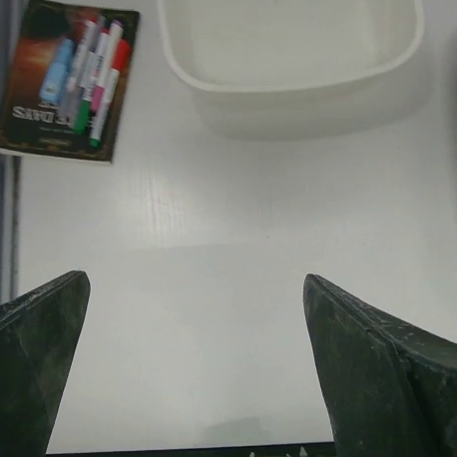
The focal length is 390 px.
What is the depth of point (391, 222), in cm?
44.1
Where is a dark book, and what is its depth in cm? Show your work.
Position in the image: (61, 110)
Opposite edges: (10, 70), (124, 93)
Apparent span = sqrt((124 - 10)**2 + (93 - 70)**2) = 116 px
True span ~ 14.5 cm
Distance from the camera = focal length * true span / apparent span = 390 * 14.5 / 116 = 48.8 cm
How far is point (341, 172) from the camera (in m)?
0.456
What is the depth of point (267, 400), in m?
0.416
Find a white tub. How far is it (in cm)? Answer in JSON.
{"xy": [280, 65], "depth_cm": 48.4}
